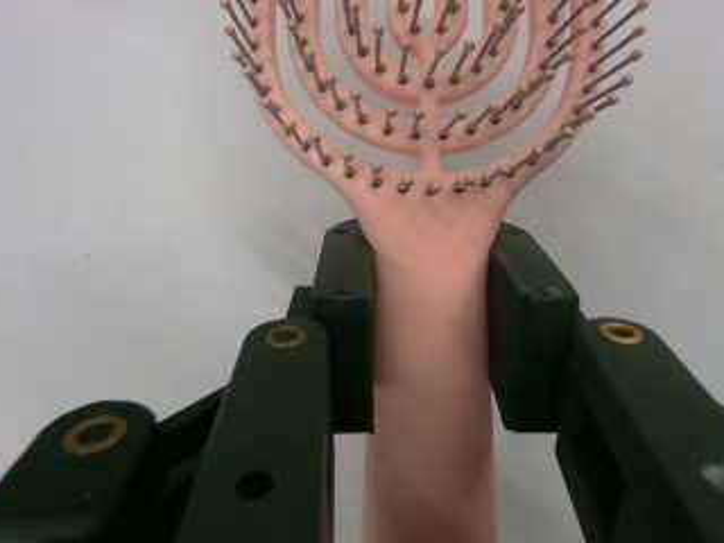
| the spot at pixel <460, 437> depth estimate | 3in |
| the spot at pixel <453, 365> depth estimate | 3in |
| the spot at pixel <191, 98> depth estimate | 7in |
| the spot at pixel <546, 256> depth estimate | 3in |
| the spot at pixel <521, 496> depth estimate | 5in |
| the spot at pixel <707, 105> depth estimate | 6in |
